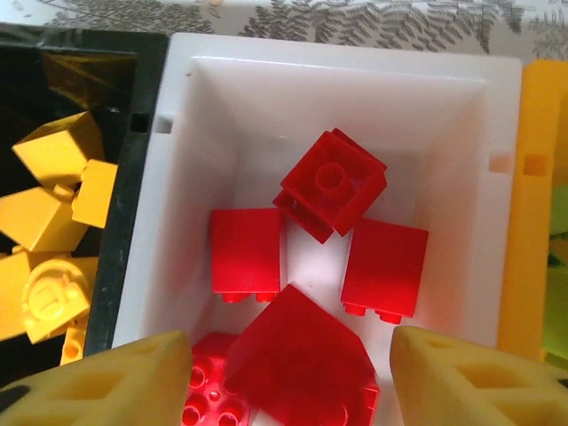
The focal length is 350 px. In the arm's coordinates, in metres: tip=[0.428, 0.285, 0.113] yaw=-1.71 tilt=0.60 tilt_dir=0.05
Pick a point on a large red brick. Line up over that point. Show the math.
Large red brick: pixel (297, 364)
Spot straight below the gripper: (311, 305)
Gap right in the picture ≈ 0.000 m
Gap up in the picture ≈ -0.009 m
Picture right, in the arm's axes = (cos(yaw), sin(yaw)) = (cos(-1.71), sin(-1.71)) = (-0.139, -0.990)
Picture up, in the arm's axes = (-sin(yaw), cos(yaw)) = (0.990, -0.139)
Move = gap right × picture right + gap up × picture up = 0.000 × (-0.139, -0.990) + (-0.009) × (0.990, -0.139) = (-0.009, 0.001) m
New position = tip + move = (0.428, 0.285) + (-0.009, 0.001) = (0.419, 0.286) m
Length of the move = √((-0.009)² + 0.001²) = 0.009 m
Lined up already (within 0.02 m)? 0.009 < 0.02, so yes
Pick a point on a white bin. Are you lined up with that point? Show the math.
White bin: pixel (222, 97)
Spot straight below the gripper: (311, 305)
Gap right in the picture ≈ -0.032 m
Gap up in the picture ≈ 0.091 m
Picture right, in the arm's axes = (cos(yaw), sin(yaw)) = (cos(-1.71), sin(-1.71)) = (-0.139, -0.990)
Picture up, in the arm's axes = (-sin(yaw), cos(yaw)) = (0.990, -0.139)
Move = gap right × picture right + gap up × picture up = -0.032 × (-0.139, -0.990) + 0.091 × (0.990, -0.139) = (0.095, 0.019) m
New position = tip + move = (0.428, 0.285) + (0.095, 0.019) = (0.523, 0.304) m
Length of the move = √(0.095² + 0.019²) = 0.097 m
Lined up (within 0.02 m)? 0.097 ≥ 0.02, so no
